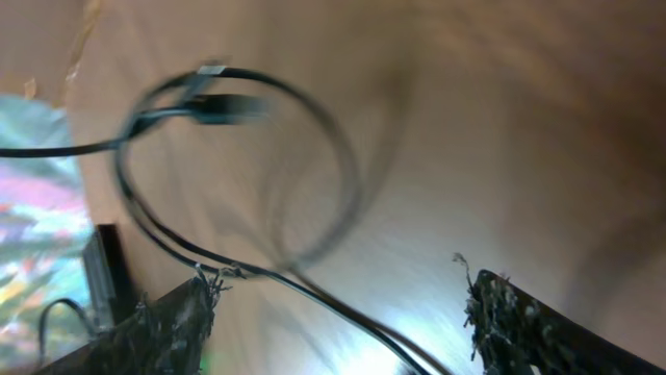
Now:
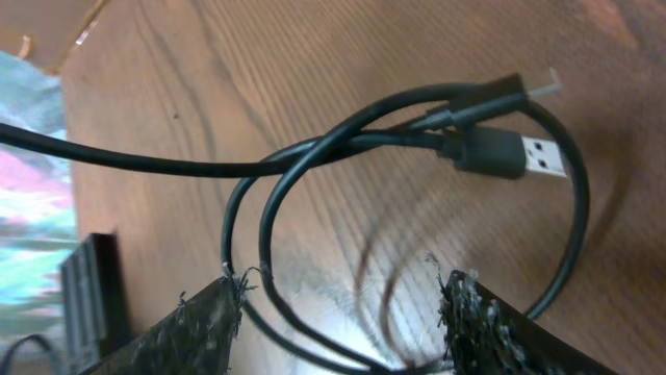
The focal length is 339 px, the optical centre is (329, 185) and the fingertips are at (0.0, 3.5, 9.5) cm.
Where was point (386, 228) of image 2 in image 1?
[277, 171]
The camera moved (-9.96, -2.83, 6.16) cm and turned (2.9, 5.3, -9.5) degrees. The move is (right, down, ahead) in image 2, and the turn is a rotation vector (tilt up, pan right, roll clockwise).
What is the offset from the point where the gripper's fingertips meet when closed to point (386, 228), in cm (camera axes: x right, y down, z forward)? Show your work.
Same point in image 1: (277, 171)
Lens distortion: small
Corrected for the turn = (277, 171) rotated by (-2.9, -5.3, 9.5) degrees = (246, 177)
Parallax in x = 246 - 386 = -140 px
Pixels from centre = 246 - 329 = -83 px
Depth = (focal length * move right - pixels from centre * move ahead) / parallax = (339 * (-9.96) - (-83) * 6.16) / (-140) = (-3376.44 - (-511.28)) / (-140) = -2865.16 / (-140) = 20.5 cm
Right of the camera = (x - centre x) * depth / focal length = (386 - 329) * 20.5 / 339 = 3.4 cm
Down from the camera = (y - centre y) * depth / focal length = (228 - 185) * 20.5 / 339 = 2.6 cm
Offset = (right, down, depth) - fingertips = (3.4, 2.6, 20.5) - (0.0, 3.5, 9.5) = (3.4, -0.9, 11.0) cm
Between the fingers? no
